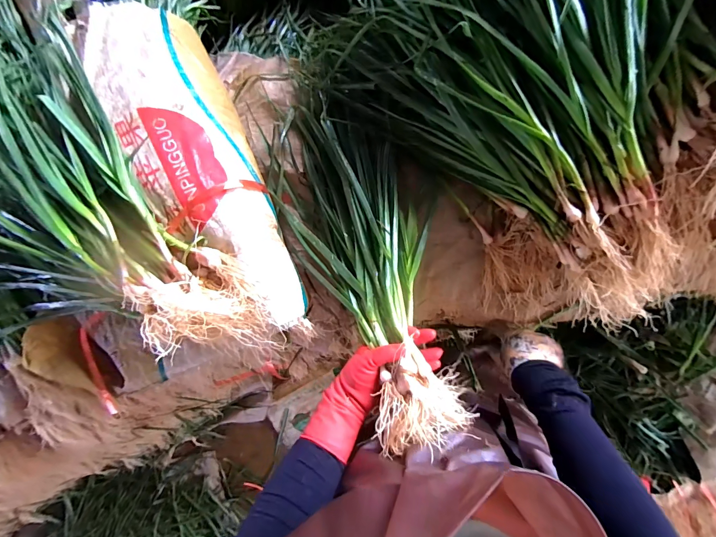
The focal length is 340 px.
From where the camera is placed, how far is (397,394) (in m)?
0.411

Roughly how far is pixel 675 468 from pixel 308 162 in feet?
4.752

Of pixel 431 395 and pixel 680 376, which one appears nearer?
pixel 431 395

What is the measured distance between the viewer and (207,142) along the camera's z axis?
53.5 centimetres

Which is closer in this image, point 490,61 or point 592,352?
point 490,61

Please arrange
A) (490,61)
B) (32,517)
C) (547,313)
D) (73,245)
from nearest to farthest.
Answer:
(490,61), (73,245), (547,313), (32,517)

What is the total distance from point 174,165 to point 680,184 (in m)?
0.670

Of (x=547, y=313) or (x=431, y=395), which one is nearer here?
(x=431, y=395)

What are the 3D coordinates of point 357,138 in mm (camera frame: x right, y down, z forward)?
(0, -214, 562)

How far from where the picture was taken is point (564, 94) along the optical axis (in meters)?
0.389

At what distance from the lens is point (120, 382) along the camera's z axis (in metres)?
0.623

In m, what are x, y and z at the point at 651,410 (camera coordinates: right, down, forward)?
(0.918, 0.444, 1.018)

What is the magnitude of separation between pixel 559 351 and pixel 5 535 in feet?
6.909

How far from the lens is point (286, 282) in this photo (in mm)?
523

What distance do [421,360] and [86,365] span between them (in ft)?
2.062

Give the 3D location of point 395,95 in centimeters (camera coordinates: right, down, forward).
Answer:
(5.7, -26.2, 51.4)

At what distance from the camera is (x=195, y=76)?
1.879 feet

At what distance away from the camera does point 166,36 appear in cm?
58.6

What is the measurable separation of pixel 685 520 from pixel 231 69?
1.861 m

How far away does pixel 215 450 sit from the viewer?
1.419m

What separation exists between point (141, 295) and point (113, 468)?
4.951ft

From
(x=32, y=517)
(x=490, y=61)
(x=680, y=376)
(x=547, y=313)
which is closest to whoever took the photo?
(x=490, y=61)

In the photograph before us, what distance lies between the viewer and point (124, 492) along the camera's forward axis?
1463 mm
